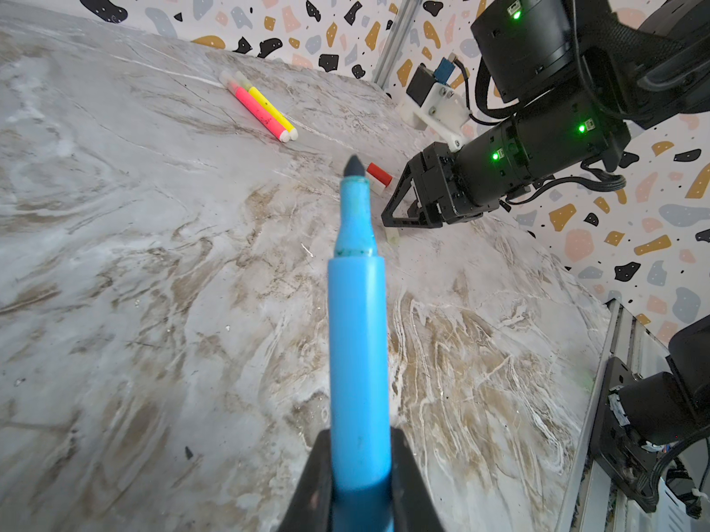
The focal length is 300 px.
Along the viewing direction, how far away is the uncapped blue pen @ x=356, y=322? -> 0.067 m
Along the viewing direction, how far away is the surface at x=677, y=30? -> 0.180 m
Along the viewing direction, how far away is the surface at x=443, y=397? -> 0.262 m
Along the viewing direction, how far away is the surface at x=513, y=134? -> 0.245 m
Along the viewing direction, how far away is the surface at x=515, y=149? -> 0.244 m
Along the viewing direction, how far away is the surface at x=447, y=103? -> 0.301 m
